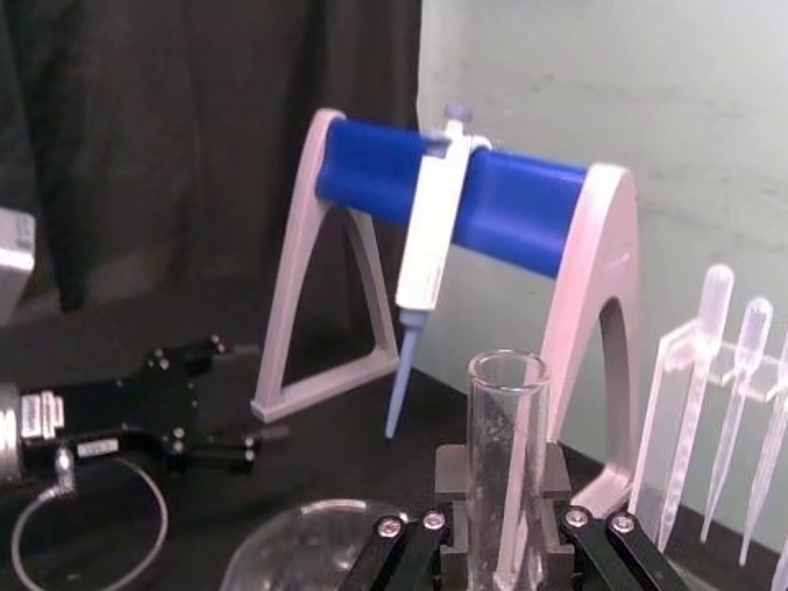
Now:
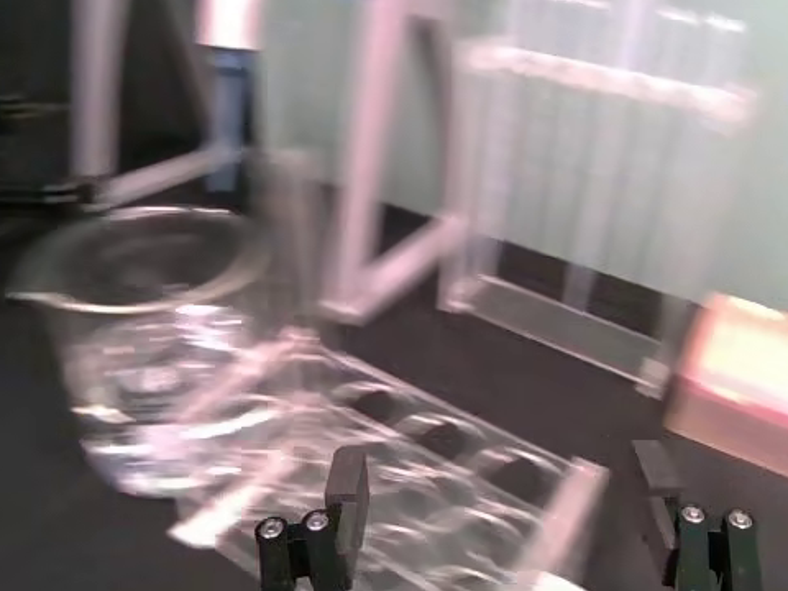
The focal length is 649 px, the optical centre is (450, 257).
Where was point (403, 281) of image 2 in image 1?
hidden
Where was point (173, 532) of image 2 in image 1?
out of view
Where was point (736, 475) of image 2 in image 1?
out of view
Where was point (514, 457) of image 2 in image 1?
out of view
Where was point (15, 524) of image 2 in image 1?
out of view
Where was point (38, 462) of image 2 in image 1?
out of view
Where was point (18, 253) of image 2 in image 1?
[194, 470]
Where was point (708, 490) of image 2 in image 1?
out of view
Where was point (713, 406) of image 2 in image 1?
out of view
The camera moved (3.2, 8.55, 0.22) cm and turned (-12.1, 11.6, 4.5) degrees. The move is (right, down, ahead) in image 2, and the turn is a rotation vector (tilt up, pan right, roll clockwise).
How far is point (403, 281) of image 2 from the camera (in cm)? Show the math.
Match in image 1: hidden, so can't triangulate
Estimated depth ≈ 49.3 cm
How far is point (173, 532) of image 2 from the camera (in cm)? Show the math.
Match in image 1: out of view, so can't triangulate
Estimated depth ≈ 29.8 cm
